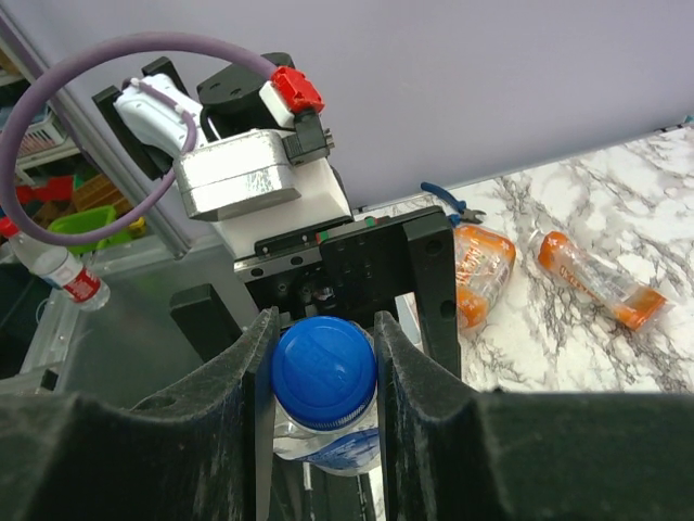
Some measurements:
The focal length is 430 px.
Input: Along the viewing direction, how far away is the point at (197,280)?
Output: About 816 millimetres from the camera.
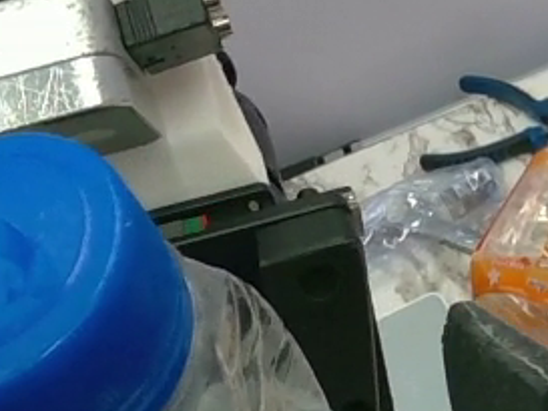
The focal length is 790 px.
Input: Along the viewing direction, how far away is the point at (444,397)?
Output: About 541 millimetres from the camera.
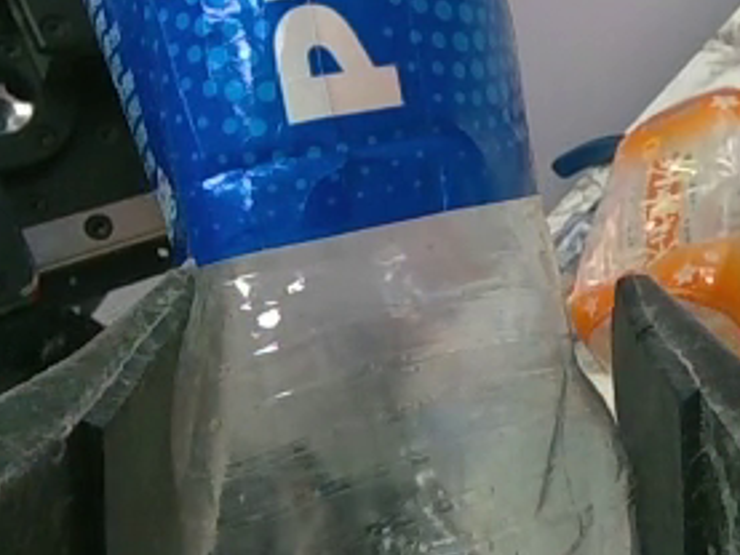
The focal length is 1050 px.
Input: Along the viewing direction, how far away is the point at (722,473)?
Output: About 81 millimetres from the camera.
